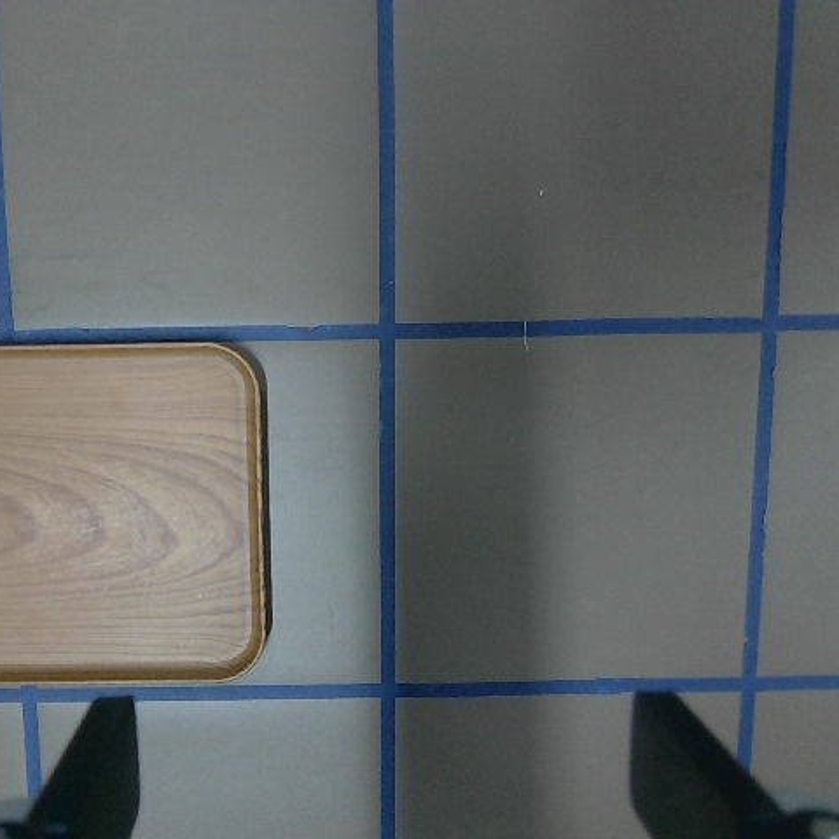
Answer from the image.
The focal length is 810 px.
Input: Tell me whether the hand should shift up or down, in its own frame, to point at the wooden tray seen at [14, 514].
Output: down
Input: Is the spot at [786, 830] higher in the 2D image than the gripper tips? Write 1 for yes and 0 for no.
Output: 0
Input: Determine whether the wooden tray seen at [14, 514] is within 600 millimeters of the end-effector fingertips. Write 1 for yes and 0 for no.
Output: 1
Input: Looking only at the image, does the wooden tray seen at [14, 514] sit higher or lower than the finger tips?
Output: higher
